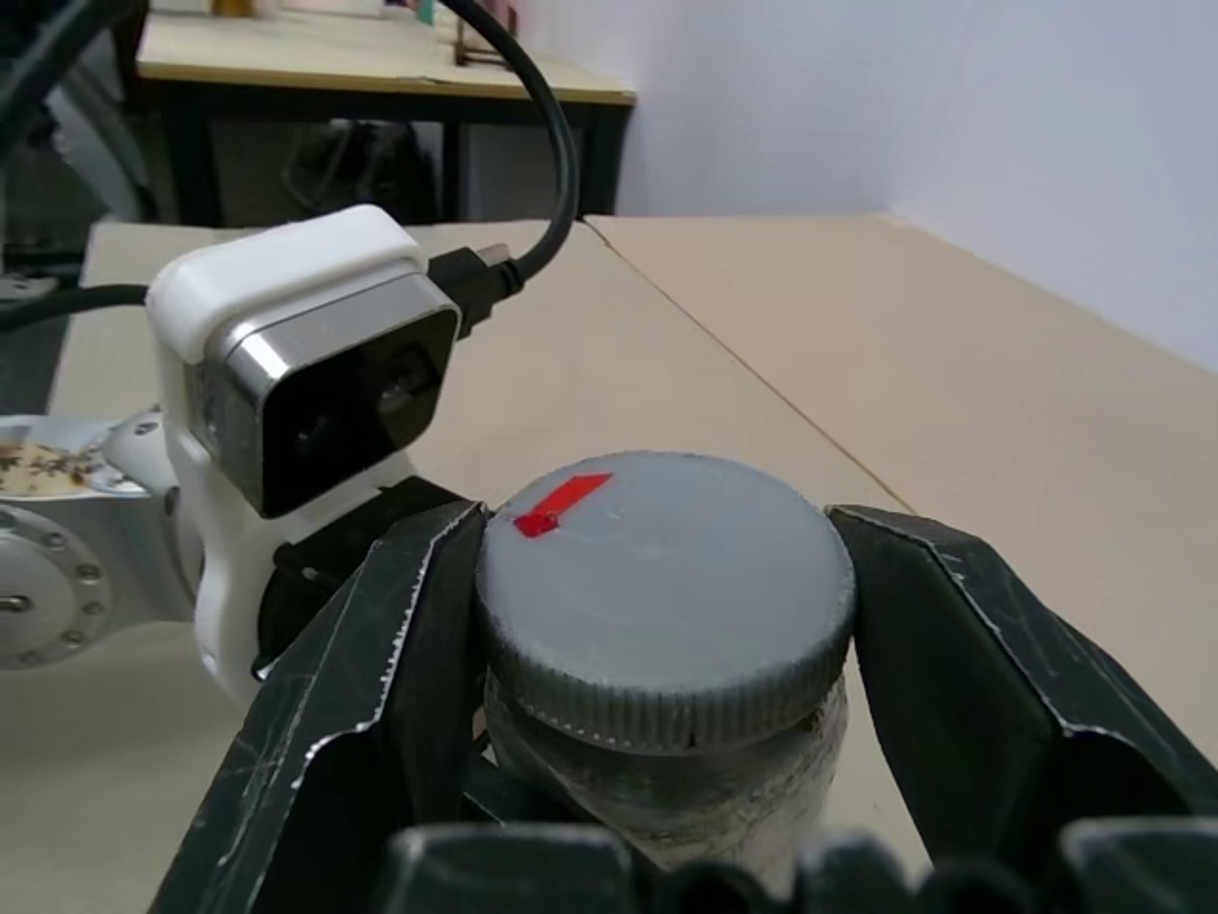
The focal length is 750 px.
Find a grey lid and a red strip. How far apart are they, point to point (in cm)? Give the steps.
Grey lid: at (670, 614), depth ≈ 8.4 cm
Red strip: at (539, 522), depth ≈ 9.9 cm
Offset across the image ≈ 1.8 cm
Depth offset = 9.9 − 8.4 = 1.5 cm
Total distance = √(offset across the image² + depth offset²) = √(1.8² + 1.5²) = 2.3 cm
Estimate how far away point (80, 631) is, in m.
0.190
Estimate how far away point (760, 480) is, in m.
0.105
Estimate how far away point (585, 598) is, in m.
0.086
